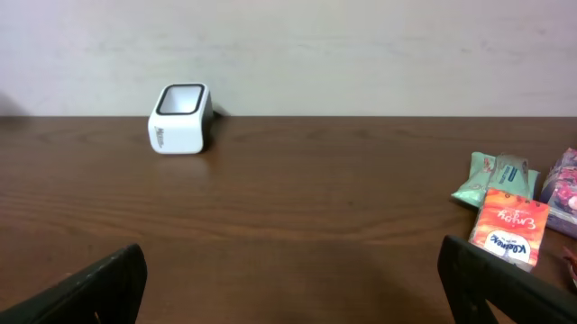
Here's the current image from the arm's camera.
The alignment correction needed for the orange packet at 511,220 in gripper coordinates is 9 inches right and 4 inches down.
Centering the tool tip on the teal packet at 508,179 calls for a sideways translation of 10 inches right.
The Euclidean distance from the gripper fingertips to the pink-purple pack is 14 inches.
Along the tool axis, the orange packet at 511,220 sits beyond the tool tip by 7 inches.
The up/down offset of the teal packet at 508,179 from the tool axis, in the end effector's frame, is 3 inches down.
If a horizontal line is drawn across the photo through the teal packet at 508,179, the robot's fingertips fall below it.
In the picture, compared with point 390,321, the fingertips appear higher.
